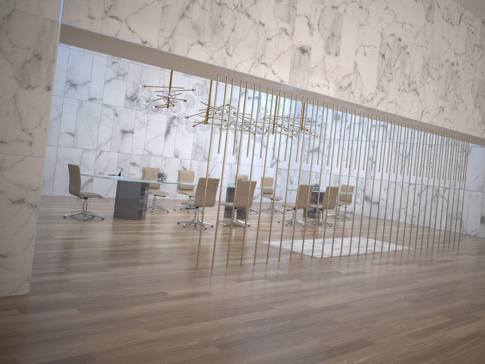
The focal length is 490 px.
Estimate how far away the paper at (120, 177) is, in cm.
921.6
